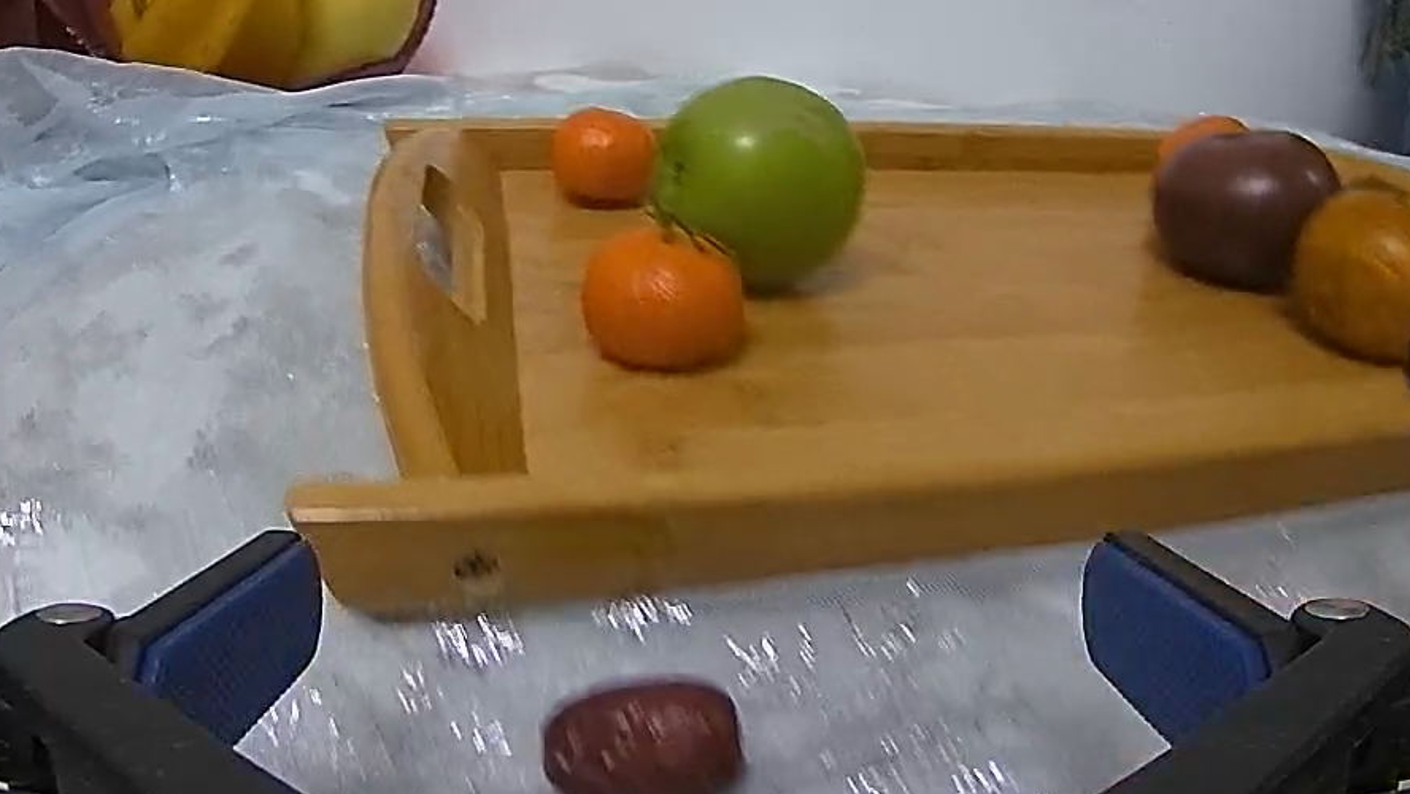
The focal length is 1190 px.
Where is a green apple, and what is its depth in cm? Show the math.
Location: (764, 164)
Opposite edges: (681, 109), (846, 240)
Span in pixels = sqrt((846 - 681)**2 + (240 - 109)**2) = 211 px
Actual span ~ 5.8 cm
Distance = focal length * actual span / span in pixels = 1190 * 5.8 / 211 = 32.7 cm
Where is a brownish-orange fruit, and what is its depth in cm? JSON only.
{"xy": [1372, 264], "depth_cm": 29.9}
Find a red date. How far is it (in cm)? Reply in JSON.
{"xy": [667, 737], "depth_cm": 16.9}
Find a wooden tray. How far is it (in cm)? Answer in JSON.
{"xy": [1002, 372], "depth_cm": 30.0}
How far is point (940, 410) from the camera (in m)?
0.278
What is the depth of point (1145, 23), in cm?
83.0
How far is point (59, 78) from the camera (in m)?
0.436
